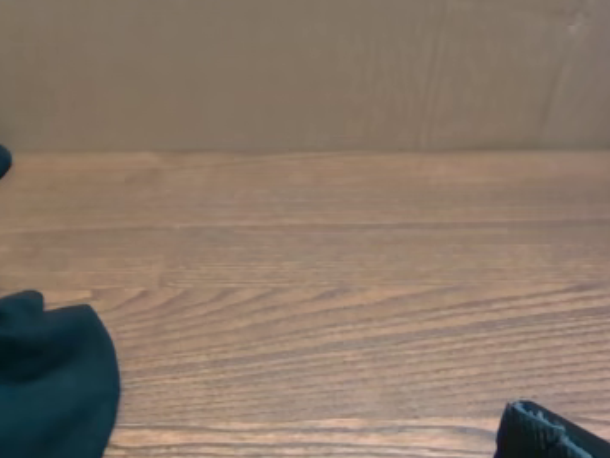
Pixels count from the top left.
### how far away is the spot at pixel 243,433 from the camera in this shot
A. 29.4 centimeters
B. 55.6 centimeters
A

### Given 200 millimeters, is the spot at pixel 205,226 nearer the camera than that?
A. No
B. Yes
A

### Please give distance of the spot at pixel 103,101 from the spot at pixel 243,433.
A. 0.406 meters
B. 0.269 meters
A

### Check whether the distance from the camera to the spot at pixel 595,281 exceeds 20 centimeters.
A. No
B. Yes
B

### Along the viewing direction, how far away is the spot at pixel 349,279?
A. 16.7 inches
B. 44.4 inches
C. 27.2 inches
A

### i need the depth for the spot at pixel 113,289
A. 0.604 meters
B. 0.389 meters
B

